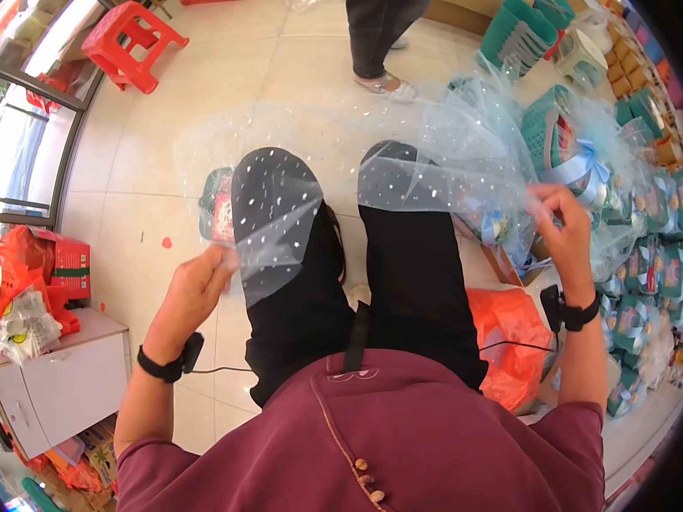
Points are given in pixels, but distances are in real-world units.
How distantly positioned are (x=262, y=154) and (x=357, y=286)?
55.0cm

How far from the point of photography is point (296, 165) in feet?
1.205

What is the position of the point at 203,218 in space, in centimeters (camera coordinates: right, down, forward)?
(-40.8, -11.3, 69.9)

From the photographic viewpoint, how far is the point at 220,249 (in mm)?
288

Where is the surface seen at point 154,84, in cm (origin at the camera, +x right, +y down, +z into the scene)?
(-86.5, -83.5, 81.2)

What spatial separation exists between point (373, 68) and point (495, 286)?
82.3 centimetres

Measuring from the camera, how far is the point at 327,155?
2.567 feet

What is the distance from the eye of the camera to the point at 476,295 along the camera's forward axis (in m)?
0.688

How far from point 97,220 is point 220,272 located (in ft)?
3.873

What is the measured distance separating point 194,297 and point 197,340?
0.346ft

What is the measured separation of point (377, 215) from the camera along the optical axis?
45.6cm

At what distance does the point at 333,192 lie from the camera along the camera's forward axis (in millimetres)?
785

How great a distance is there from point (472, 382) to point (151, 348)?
0.454 m

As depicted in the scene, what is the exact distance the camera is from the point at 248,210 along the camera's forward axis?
14.27 inches

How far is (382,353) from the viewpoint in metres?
0.347

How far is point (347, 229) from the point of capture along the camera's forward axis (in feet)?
2.632

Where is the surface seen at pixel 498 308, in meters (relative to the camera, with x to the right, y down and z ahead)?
(0.407, 0.134, 0.577)
